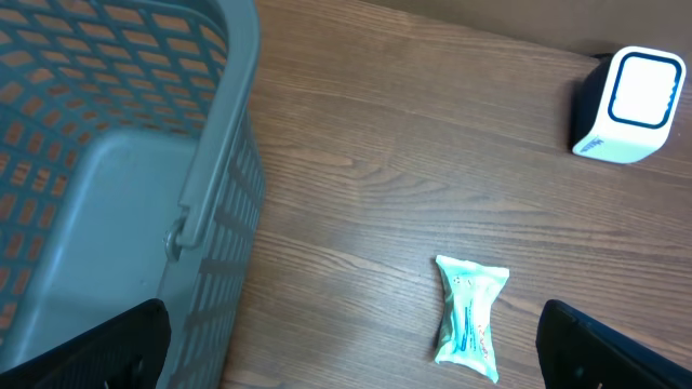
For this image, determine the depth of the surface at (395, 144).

19 inches

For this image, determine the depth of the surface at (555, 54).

21 inches

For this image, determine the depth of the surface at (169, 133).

18 inches

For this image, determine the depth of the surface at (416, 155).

19 inches

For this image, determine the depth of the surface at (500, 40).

21 inches

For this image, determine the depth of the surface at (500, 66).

20 inches

